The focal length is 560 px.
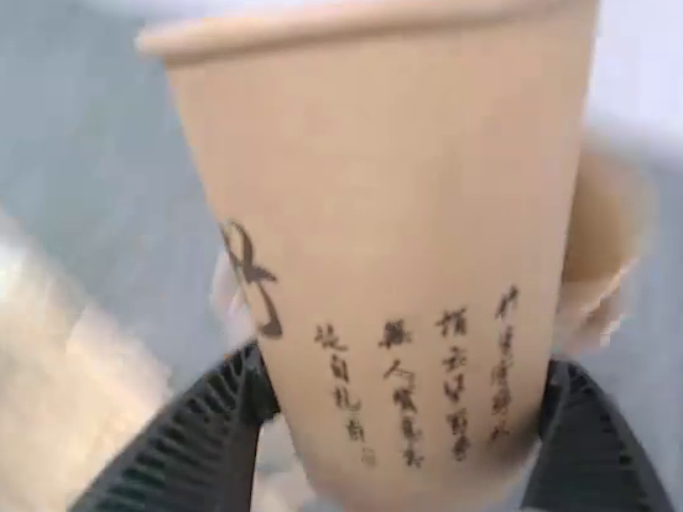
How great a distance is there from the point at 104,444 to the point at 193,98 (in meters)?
0.290

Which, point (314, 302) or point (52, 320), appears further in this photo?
point (52, 320)

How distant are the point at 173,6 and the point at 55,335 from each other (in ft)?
1.007

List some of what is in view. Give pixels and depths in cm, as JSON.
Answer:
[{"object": "paper cup", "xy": [380, 243], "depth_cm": 7.1}]

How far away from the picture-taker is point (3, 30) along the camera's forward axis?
1.487ft

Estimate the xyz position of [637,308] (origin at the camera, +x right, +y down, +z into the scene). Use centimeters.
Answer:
(21.1, 3.7, 39.4)

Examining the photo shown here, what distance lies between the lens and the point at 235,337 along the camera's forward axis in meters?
0.350

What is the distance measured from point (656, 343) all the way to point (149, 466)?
1.269 ft

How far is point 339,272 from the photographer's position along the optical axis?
75 mm

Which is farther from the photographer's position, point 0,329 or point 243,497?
point 0,329

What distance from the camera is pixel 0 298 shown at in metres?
0.345

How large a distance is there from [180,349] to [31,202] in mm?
148

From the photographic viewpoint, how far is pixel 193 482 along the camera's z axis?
85 millimetres

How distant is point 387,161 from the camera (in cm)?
6.5

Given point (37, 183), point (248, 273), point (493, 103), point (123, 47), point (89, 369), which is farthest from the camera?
point (123, 47)

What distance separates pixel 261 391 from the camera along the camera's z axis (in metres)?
0.111

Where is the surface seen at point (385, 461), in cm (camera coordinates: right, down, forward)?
(0.8, 3.6, 9.9)

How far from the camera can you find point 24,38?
451mm
